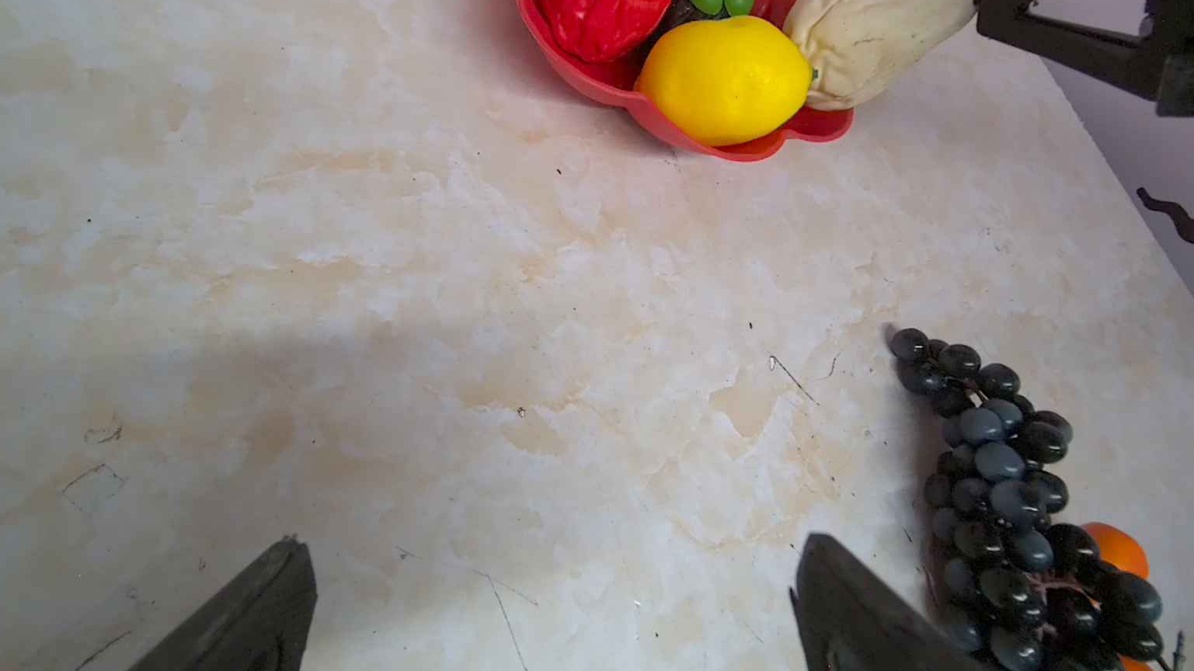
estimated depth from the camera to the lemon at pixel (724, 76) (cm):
25
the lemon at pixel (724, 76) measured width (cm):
7
